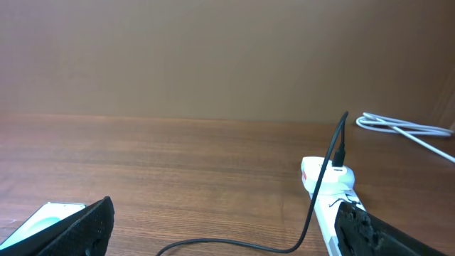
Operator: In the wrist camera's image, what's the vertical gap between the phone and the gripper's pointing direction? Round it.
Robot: Moving 17 cm down aligns it.
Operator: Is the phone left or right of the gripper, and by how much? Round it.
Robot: 25 cm to the left, approximately.
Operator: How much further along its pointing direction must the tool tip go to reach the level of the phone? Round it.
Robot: Still 17 cm.
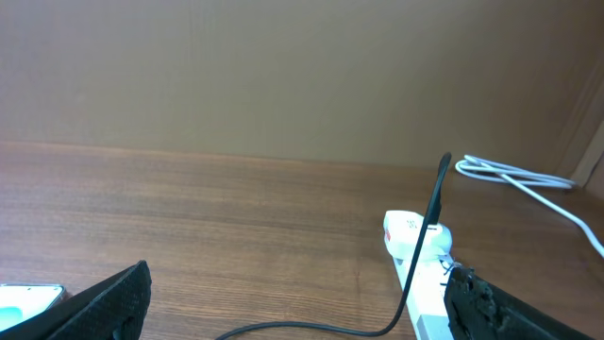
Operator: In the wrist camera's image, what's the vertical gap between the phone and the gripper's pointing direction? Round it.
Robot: Moving 16 cm down aligns it.
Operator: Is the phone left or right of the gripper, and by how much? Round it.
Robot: 26 cm to the left, approximately.
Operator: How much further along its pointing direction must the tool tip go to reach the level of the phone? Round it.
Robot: Still 14 cm.
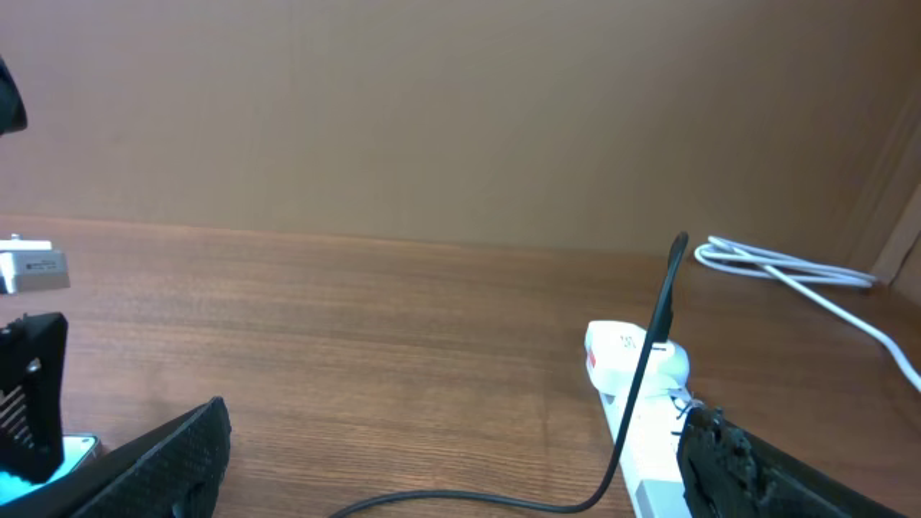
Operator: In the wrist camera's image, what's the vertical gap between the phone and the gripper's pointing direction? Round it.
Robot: Moving 16 cm down aligns it.
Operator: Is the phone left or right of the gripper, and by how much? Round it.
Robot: 24 cm to the left, approximately.
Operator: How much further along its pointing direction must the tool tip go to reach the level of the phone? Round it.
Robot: Still 15 cm.
